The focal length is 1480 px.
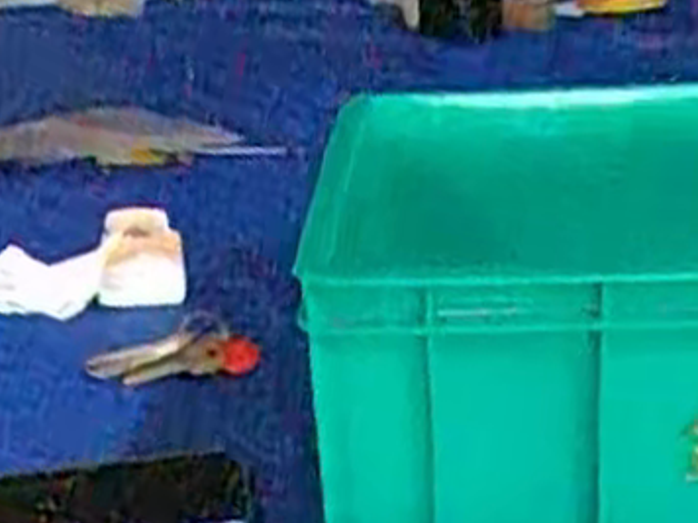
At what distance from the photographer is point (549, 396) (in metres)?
0.60

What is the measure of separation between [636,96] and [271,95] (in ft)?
1.65

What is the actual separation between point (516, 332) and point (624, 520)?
0.376 feet

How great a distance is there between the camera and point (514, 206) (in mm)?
917

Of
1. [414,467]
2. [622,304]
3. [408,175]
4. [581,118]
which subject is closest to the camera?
[622,304]

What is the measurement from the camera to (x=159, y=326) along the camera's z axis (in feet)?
3.05

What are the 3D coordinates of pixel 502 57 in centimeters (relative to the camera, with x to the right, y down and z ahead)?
(18.5, -24.5, 177.7)

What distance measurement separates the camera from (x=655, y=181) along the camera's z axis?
896mm

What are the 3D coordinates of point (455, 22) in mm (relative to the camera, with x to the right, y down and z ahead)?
(124, -278, 1714)

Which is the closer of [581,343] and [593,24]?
[581,343]

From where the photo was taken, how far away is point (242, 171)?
1208 millimetres

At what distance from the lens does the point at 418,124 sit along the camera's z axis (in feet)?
2.88

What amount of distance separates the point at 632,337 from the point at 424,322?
0.08 meters

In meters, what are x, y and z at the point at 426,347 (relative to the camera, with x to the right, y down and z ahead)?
(0.030, 0.033, 0.575)

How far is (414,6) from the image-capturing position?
1.70 m

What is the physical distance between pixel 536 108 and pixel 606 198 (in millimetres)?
94

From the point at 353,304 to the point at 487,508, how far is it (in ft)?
0.40

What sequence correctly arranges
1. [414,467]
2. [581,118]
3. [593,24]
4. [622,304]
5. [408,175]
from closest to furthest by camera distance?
1. [622,304]
2. [414,467]
3. [581,118]
4. [408,175]
5. [593,24]

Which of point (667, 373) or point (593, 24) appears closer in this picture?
point (667, 373)

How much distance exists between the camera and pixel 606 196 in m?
0.90

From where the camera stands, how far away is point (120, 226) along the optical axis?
1016 mm

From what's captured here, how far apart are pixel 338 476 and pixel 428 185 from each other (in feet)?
1.09

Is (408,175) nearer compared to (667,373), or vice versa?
(667,373)
